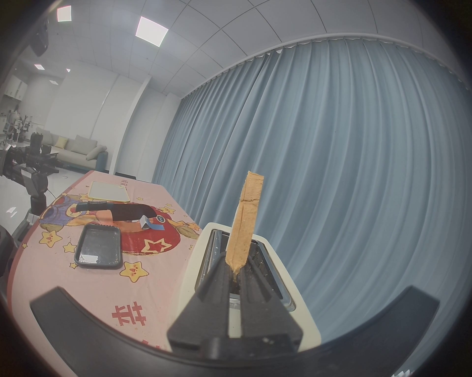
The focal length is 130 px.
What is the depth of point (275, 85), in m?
1.044
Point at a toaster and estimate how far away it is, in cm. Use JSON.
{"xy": [192, 281], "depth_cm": 9.6}
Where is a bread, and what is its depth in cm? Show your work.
Pixel: (245, 219)
Edges: (232, 223), (254, 229)
Size in pixels = sqrt((254 - 232)^2 + (229 - 223)^2) = 23 px
Physical size ≈ 1.5 cm
Distance = focal length * physical size / size in pixels = 130 * 1.5 / 23 = 8.5 cm
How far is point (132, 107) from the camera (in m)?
2.261
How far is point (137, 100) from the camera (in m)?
2.277
